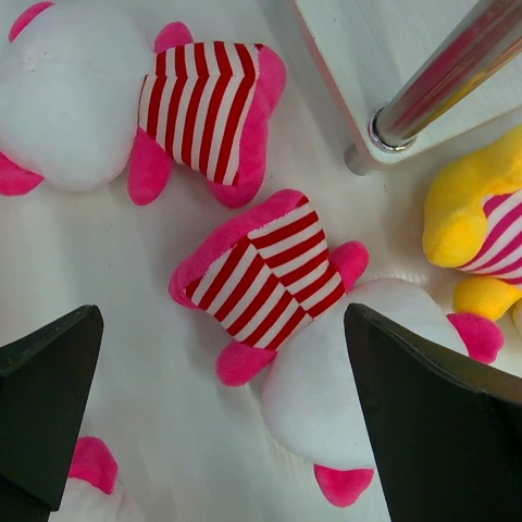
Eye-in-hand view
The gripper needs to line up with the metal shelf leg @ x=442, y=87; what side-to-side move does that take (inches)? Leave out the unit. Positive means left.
-3.8
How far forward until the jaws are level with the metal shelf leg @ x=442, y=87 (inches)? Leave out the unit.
3.9
